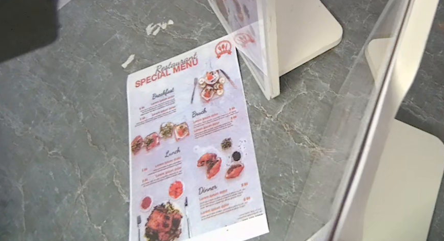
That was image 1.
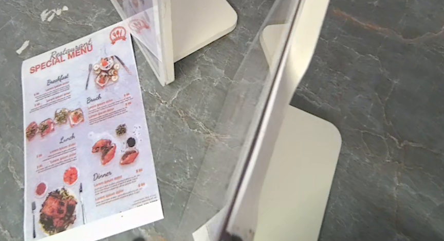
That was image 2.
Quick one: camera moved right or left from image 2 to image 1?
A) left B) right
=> A) left
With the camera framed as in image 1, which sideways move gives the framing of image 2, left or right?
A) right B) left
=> A) right
